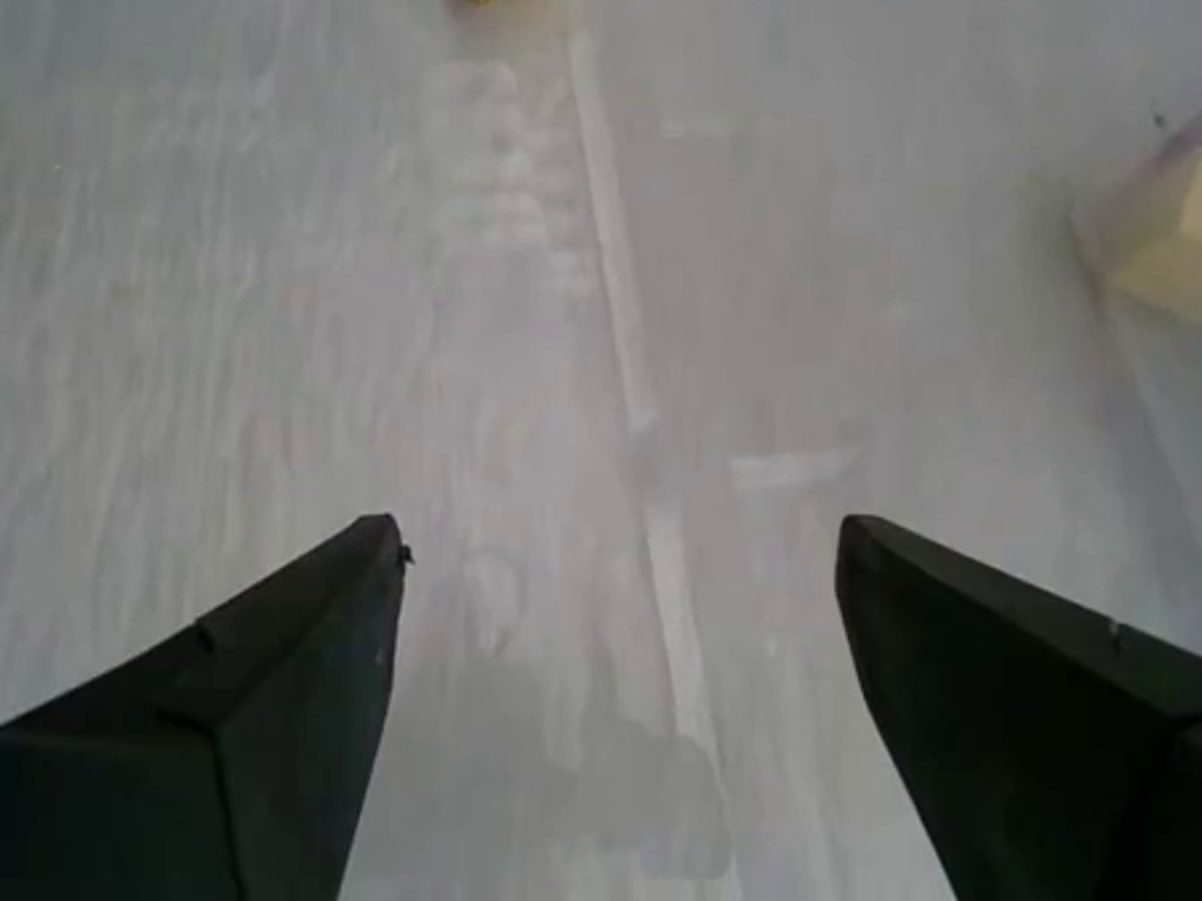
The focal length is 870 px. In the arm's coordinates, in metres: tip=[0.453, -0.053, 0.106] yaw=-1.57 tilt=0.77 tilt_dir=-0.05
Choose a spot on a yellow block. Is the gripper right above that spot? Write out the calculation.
Yellow block: at (1200, 251)
Where the gripper would land: (550, 677)
Error right in the image: about 0.163 m
Error up in the image: about 0.101 m
Image right, in the arm's axes = (cos(yaw), sin(yaw)) = (cos(-1.57), sin(-1.57)) = (0.001, -1.000)
Image up, in the arm's axes = (-sin(yaw), cos(yaw)) = (1.000, 0.001)
Move = error right * image right + error up * image up = 0.163 * (0.001, -1.000) + 0.101 * (1.000, 0.001) = (0.101, -0.163) m
New position = tip + move = (0.453, -0.053) + (0.101, -0.163) = (0.554, -0.216) m
Distance to move = sqrt(0.101^2 + (-0.163)^2) = 0.192 m
Lined up (within 0.02 m)? 0.192 >= 0.02, so no
